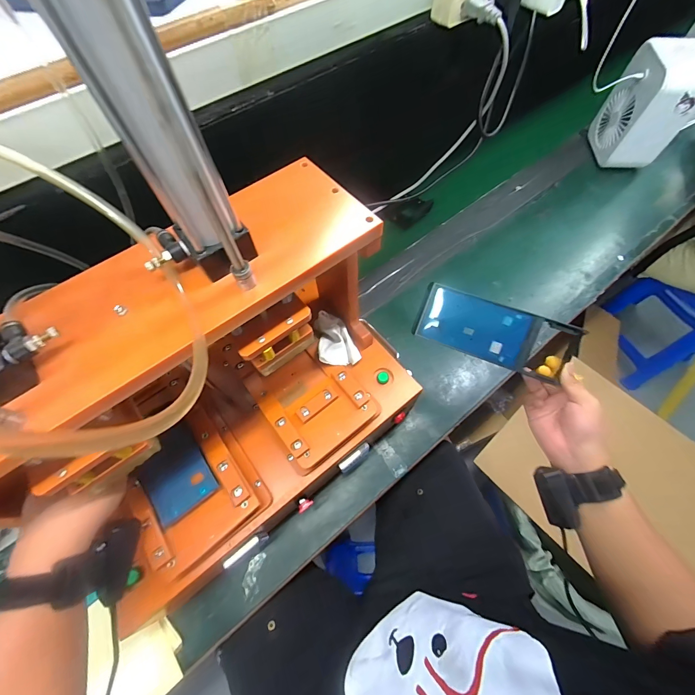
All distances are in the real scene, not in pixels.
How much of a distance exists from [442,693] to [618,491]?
296 millimetres

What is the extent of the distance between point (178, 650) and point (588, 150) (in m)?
1.369

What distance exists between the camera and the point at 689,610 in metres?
0.336

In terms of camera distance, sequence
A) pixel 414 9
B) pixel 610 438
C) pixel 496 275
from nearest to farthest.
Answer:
pixel 414 9
pixel 496 275
pixel 610 438

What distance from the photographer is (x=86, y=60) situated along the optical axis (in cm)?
14.0

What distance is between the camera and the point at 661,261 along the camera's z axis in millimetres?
1075

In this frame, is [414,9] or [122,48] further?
[414,9]

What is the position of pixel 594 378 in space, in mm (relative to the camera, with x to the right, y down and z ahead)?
(679, 86, 885)

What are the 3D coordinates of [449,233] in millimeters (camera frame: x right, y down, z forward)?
(238, -265, 751)

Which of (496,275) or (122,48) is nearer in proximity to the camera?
(122,48)

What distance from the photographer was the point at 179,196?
0.204 meters

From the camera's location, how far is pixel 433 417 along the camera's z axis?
55.4 cm

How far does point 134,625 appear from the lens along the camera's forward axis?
0.356 metres

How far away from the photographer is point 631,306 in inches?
62.56

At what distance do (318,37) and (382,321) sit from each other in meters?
0.431

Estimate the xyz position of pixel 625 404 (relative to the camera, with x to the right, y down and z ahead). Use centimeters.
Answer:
(74.1, 15.2, 86.0)

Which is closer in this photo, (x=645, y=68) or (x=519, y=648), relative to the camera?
(x=519, y=648)

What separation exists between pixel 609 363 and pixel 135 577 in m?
1.550

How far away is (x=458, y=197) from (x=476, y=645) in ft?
2.841

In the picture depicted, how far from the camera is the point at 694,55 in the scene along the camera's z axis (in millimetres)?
697

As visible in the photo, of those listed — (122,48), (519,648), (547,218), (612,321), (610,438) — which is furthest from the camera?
(612,321)

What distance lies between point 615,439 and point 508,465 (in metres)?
0.454

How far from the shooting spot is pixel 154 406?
1.398 feet
